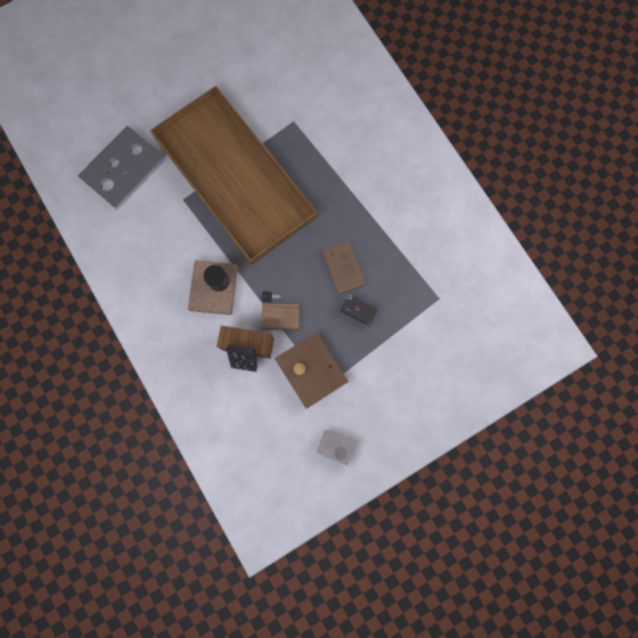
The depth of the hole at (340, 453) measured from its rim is 0.9 centimetres.
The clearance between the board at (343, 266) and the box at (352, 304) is 0.9 centimetres.
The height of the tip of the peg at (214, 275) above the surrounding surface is 5.2 centimetres.
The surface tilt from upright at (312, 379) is 90 deg.
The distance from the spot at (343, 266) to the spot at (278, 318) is 18.0 centimetres.
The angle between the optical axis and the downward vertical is 10 deg.
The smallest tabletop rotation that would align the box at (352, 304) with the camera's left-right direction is 27 deg.
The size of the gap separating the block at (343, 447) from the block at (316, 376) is 5.5 centimetres.
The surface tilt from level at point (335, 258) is 1 deg.
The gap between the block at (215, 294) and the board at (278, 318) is 6.2 centimetres.
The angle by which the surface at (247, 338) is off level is 0 deg.
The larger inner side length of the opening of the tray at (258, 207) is 36.8 centimetres.
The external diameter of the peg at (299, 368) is 2.3 centimetres.
